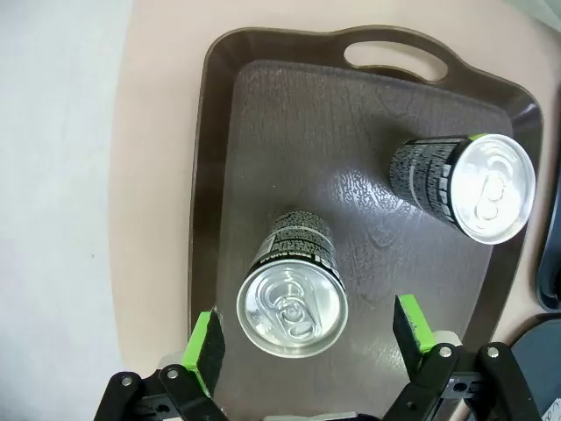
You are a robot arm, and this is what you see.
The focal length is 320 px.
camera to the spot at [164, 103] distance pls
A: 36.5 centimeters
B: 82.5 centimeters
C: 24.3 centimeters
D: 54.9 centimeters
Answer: C
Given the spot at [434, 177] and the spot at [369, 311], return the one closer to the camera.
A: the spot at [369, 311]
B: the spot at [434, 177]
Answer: B
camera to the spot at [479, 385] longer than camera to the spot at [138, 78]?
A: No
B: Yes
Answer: A
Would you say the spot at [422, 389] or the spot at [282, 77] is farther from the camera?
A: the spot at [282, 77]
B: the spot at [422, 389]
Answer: A
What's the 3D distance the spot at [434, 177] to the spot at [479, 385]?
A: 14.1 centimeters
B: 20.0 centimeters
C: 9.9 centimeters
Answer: C
